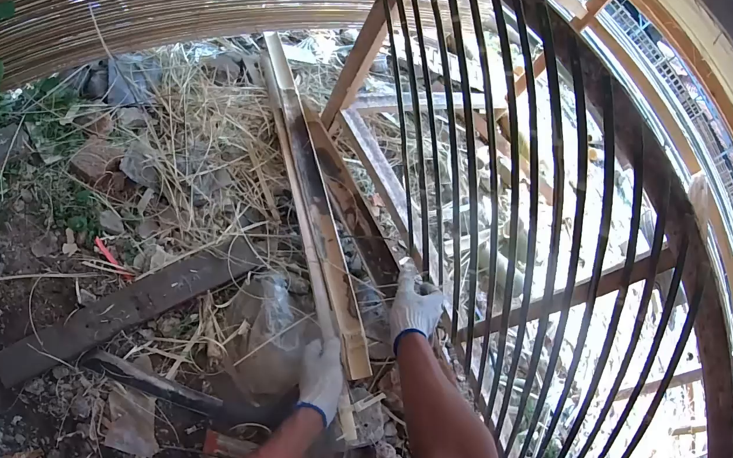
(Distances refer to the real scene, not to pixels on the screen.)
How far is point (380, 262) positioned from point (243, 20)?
0.79 metres

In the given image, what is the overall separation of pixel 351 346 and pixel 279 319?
133mm

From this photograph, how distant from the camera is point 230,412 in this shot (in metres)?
0.50

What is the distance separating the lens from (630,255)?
365mm

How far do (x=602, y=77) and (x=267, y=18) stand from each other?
908 millimetres

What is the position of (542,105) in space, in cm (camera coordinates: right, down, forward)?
(90.3, -62.9, 158.8)

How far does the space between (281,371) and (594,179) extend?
1751 millimetres

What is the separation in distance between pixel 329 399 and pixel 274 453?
0.386 feet

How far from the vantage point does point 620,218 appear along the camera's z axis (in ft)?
5.10

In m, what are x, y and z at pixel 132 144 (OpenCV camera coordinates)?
(-0.457, -0.181, 0.593)

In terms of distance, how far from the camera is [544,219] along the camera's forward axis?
121.2 cm

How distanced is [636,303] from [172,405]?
1788 millimetres

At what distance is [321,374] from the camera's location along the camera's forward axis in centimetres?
47.5

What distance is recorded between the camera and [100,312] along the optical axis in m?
0.45

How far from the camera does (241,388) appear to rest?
53.5cm

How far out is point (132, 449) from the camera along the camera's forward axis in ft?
1.31

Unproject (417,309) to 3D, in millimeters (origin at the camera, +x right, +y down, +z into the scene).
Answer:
(80, 123, 546)

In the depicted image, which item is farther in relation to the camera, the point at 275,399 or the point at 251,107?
the point at 251,107

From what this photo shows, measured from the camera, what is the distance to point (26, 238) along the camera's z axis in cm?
43.5
